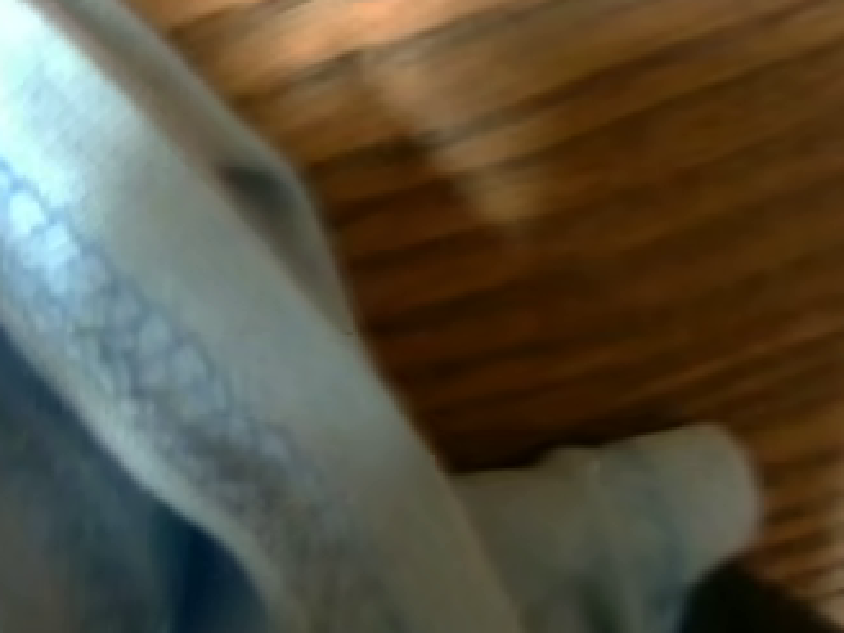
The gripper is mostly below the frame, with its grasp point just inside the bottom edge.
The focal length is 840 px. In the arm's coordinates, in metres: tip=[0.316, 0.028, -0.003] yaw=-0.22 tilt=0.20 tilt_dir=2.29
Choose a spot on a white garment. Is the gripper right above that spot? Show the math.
White garment: at (34, 322)
Spot straight below the gripper: (343, 603)
Offset right in the picture ≈ -0.028 m
Offset up in the picture ≈ 0.036 m
Picture right, in the arm's axes = (cos(yaw), sin(yaw)) = (cos(-0.22), sin(-0.22)) = (0.976, -0.218)
Picture up, in the arm's axes = (-sin(yaw), cos(yaw)) = (0.218, 0.976)
Move = offset right * picture right + offset up * picture up = -0.028 * (0.976, -0.218) + 0.036 * (0.218, 0.976) = (-0.019, 0.041) m
Target = tip + move = (0.316, 0.028) + (-0.019, 0.041) = (0.297, 0.069) m
Length of the move = sqrt((-0.019)^2 + 0.041^2) = 0.045 m
Lined up (within 0.02 m)? 0.045 >= 0.02, so no
